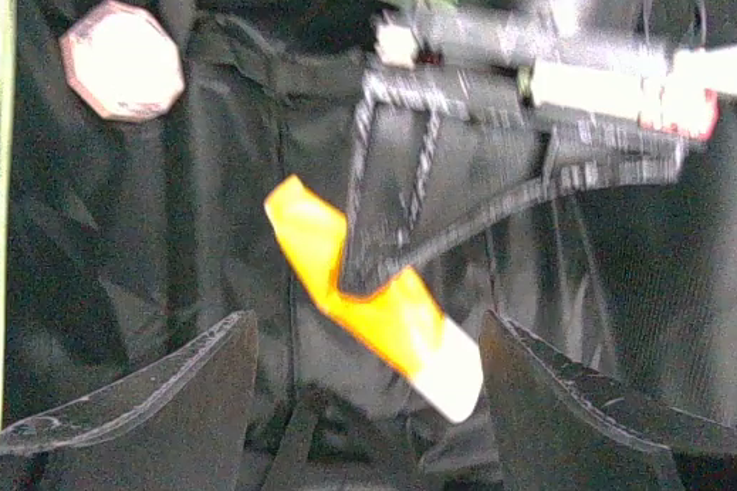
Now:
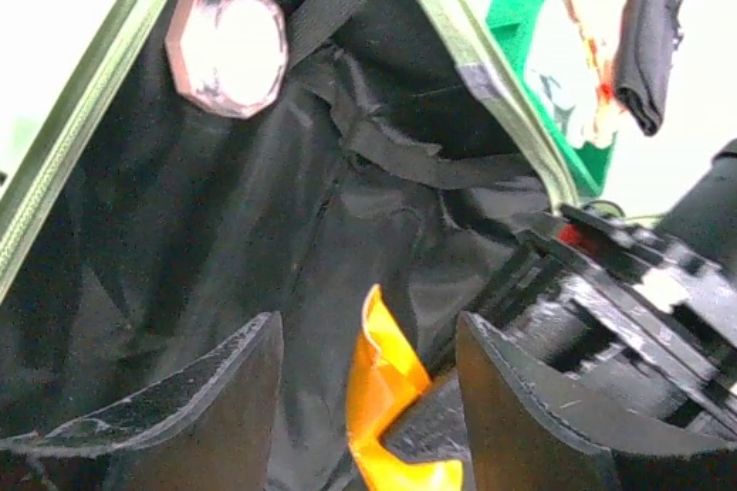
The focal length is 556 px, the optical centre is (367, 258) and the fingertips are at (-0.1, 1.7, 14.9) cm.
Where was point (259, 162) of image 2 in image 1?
[199, 140]
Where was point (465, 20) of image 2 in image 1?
out of view
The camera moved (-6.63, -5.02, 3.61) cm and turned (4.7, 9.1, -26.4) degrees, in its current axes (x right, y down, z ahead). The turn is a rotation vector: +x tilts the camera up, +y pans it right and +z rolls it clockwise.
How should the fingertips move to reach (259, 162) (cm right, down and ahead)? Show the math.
Match in image 1: (199, 140)
Lens distortion: small
Corrected for the turn = (199, 140) rotated by (-4.7, -9.1, 26.4) degrees = (169, 96)
Disparity in x = 169 − 259 = -90 px
Pixels from centre = 169 − 367 = -198 px
Depth = (focal length × move right − pixels from centre × move ahead) ÷ disparity = (556 × (-6.63) − (-198) × 3.61) ÷ (-90) = (-3686.28 − (-714.78)) ÷ (-90) = -2971.5 ÷ (-90) = 33.0 cm
Right of the camera = (x − centre x) × depth ÷ focal length = (259 − 367) × 33.0 ÷ 556 = -6.4 cm
Down from the camera = (y − centre y) × depth ÷ focal length = (162 − 258) × 33.0 ÷ 556 = -5.7 cm
Offset = (right, down, depth) − fingertips = (-6.4, -5.7, 33.0) − (-0.1, 1.7, 14.9) = (-6.3, -7.4, 18.1) cm
Would the fingertips close on that exact spot? no
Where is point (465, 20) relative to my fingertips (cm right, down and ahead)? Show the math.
Match in image 1: out of view, so can't triangulate
Depth by eye ≈ 30.6 cm
Right of the camera = (x − centre x) × depth ÷ focal length = (465 − 367) × 30.6 ÷ 556 = 5.4 cm
Down from the camera = (y − centre y) × depth ÷ focal length = (20 − 258) × 30.6 ÷ 556 = -13.1 cm
Offset = (right, down, depth) − fingertips = (5.4, -13.1, 30.6) − (-0.1, 1.7, 14.9) = (5.5, -14.8, 15.7) cm
Would the fingertips close on that exact spot? no
